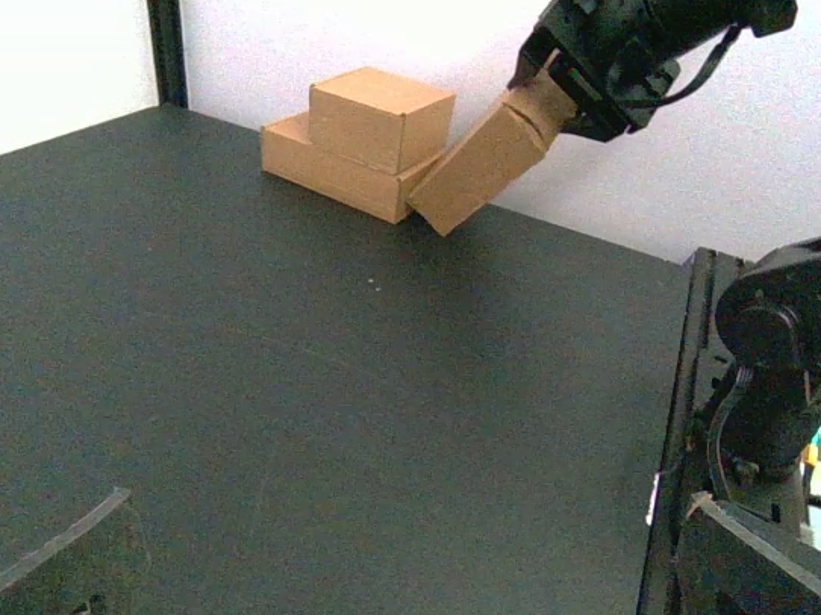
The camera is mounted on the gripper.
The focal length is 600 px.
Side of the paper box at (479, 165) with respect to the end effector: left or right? Right
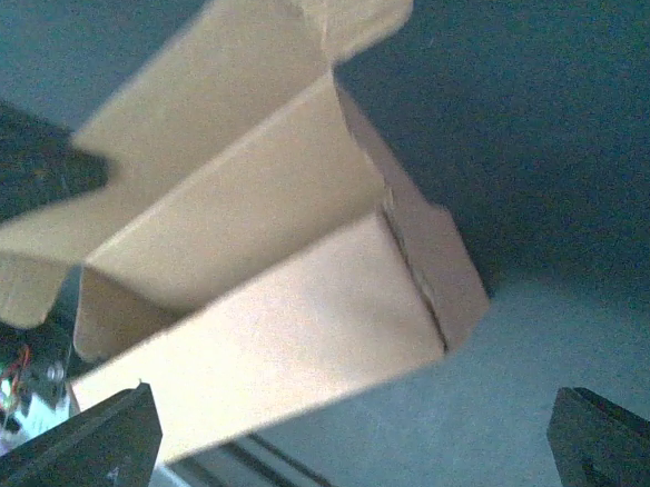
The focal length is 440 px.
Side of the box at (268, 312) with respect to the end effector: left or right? Left
